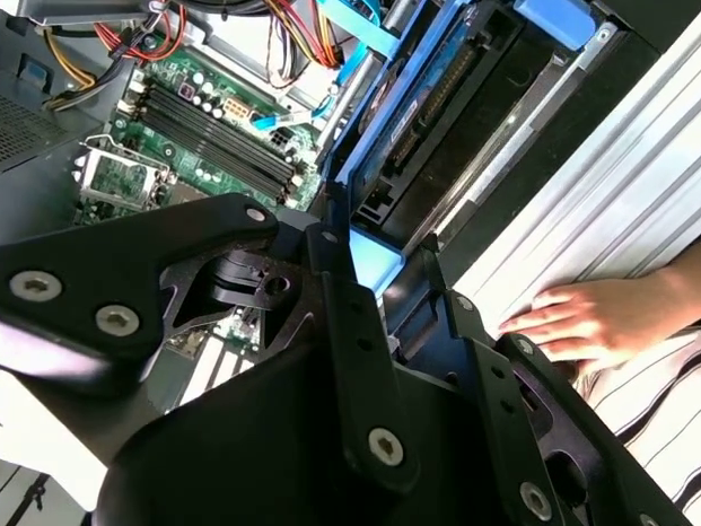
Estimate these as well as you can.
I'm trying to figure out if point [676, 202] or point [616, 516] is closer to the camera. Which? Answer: Point [616, 516].
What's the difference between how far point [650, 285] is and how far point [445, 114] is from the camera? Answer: About 29.1 cm.
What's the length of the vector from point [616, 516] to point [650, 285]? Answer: About 41.9 cm.
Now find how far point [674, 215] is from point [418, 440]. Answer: About 44.8 cm.
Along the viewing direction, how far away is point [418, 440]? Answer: About 7.6 cm.
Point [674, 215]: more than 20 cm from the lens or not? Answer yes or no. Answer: Yes.
